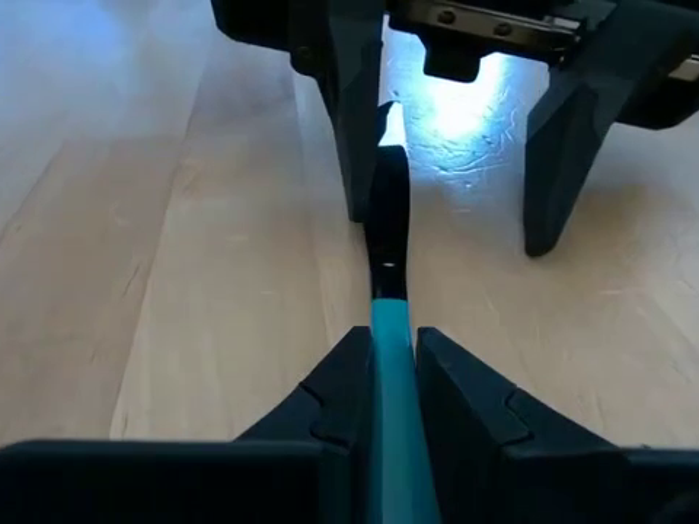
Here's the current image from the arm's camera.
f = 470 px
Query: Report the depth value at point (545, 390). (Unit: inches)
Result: 5.0 inches.
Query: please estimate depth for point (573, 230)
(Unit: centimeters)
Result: 17.7 centimeters.
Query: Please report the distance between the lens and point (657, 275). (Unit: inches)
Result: 6.3 inches.
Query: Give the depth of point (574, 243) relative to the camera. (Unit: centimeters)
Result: 17.1 centimeters.
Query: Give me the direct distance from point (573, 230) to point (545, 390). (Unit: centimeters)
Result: 7.4 centimeters.
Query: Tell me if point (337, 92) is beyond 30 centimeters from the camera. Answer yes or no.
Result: No.
